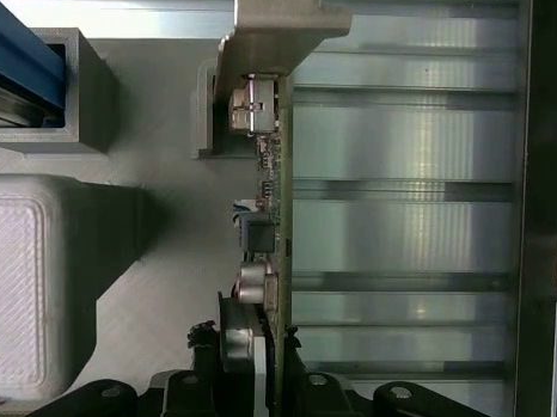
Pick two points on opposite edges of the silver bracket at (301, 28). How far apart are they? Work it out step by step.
Physical size ≈ 1.9 cm
Edge pixels: (235, 25), (348, 31)
Apparent size = √((348 − 235)² + (31 − 25)²) = 113 px
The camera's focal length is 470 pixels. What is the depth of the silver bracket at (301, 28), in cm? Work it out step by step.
Distance = focal length × physical size ÷ apparent size = 470 × 1.9 ÷ 113 = 7.9 cm
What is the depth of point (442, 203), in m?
0.201
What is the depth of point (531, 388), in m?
0.190
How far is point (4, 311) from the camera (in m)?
0.055
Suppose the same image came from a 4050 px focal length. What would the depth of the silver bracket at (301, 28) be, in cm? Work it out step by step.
Distance = focal length × physical size ÷ apparent size = 4050 × 1.9 ÷ 113 = 68.1 cm
